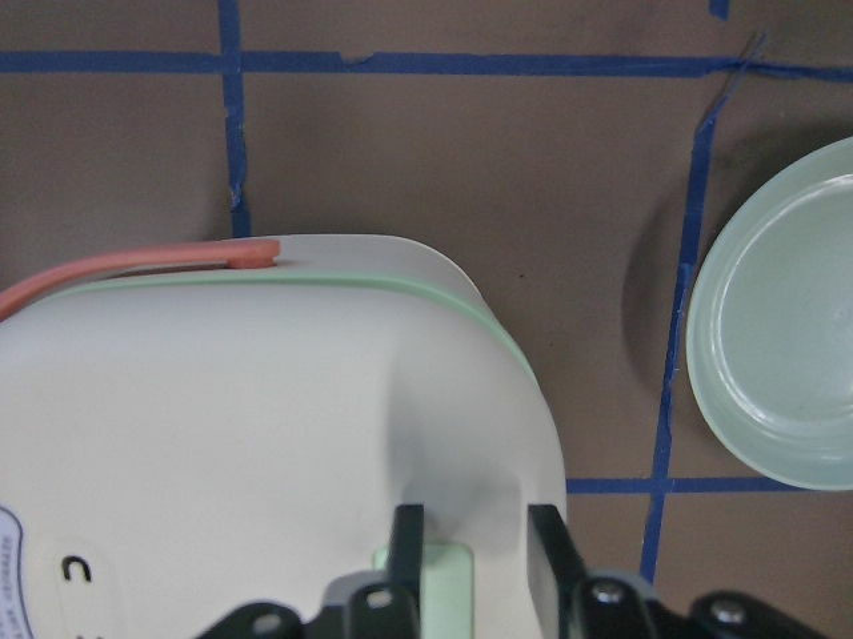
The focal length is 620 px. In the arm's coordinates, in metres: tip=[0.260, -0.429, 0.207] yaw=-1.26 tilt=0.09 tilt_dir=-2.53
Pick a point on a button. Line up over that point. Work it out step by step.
Button: pixel (447, 566)
Going straight down, the gripper lands at: (472, 526)
Offset right in the image ≈ -0.007 m
Offset up in the image ≈ -0.009 m
Image right, in the arm's axes = (cos(yaw), sin(yaw)) = (cos(-1.26), sin(-1.26)) = (0.306, -0.952)
Image up, in the arm's axes = (-sin(yaw), cos(yaw)) = (0.952, 0.306)
Move = offset right · image right + offset up · image up = -0.007 · (0.306, -0.952) + (-0.009) · (0.952, 0.306) = (-0.011, 0.004) m
Target = tip + move = (0.260, -0.429) + (-0.011, 0.004) = (0.249, -0.425) m
Distance to move = √((-0.011)² + 0.004²) = 0.012 m
Lined up to begin with (within 0.02 m)? 0.012 < 0.02, so yes
